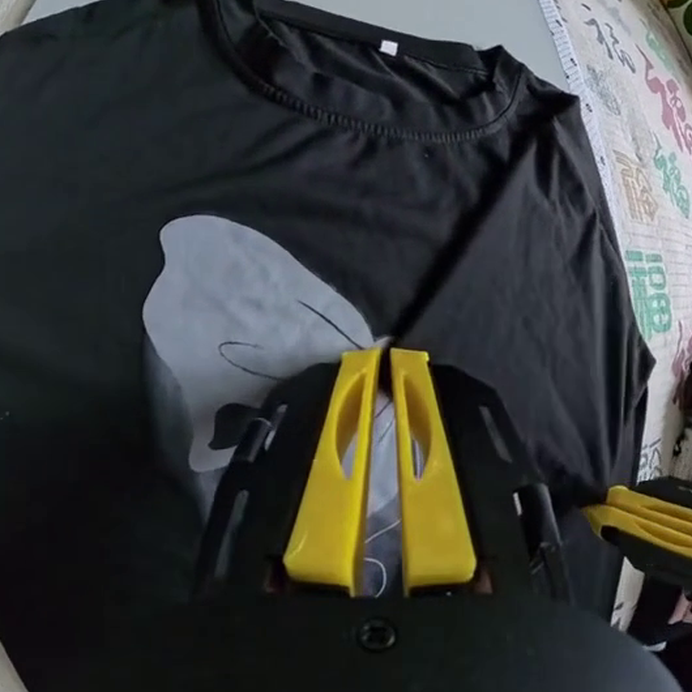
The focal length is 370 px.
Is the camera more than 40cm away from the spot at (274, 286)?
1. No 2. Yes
1. No
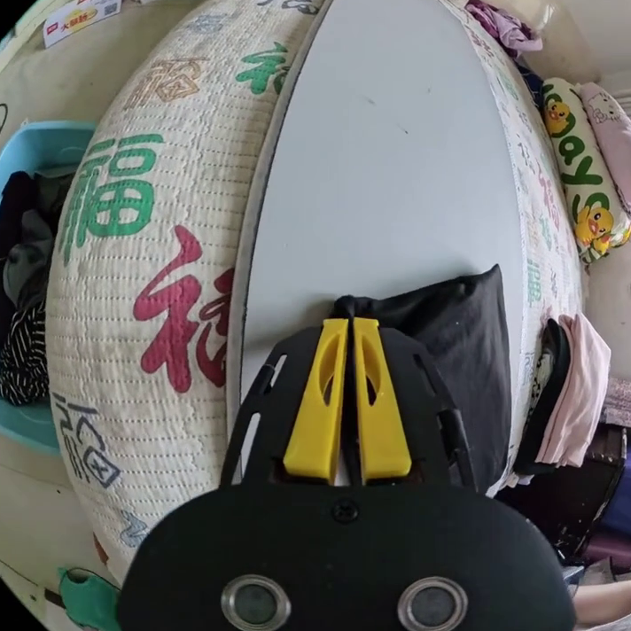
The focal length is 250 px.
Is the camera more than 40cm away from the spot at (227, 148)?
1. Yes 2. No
2. No
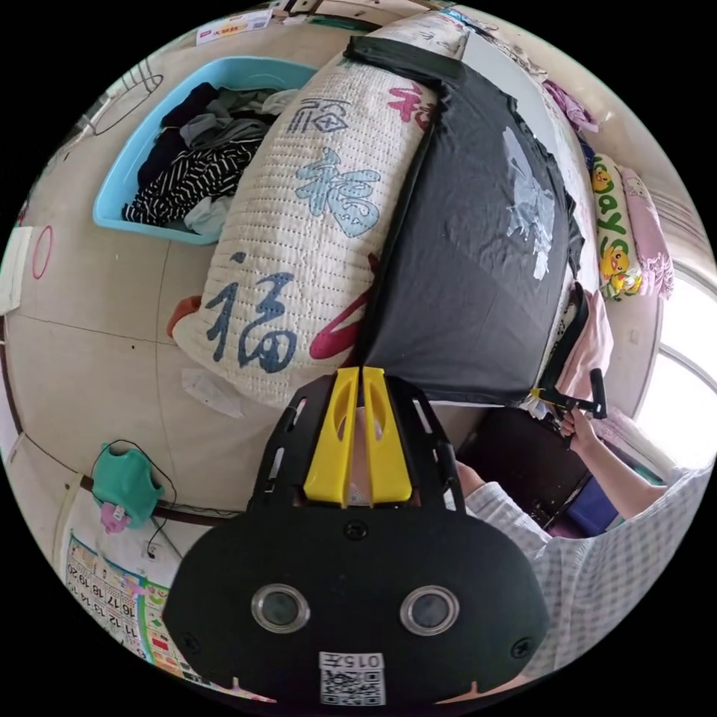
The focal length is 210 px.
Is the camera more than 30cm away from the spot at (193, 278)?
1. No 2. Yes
2. Yes
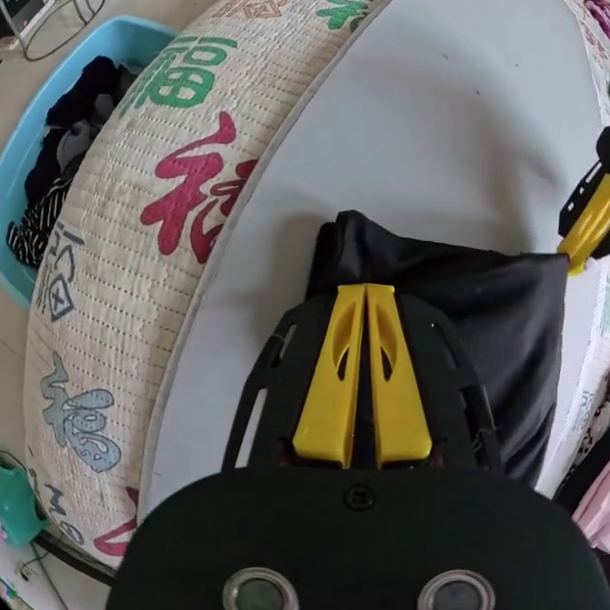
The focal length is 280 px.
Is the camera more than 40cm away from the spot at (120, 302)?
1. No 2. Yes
1. No
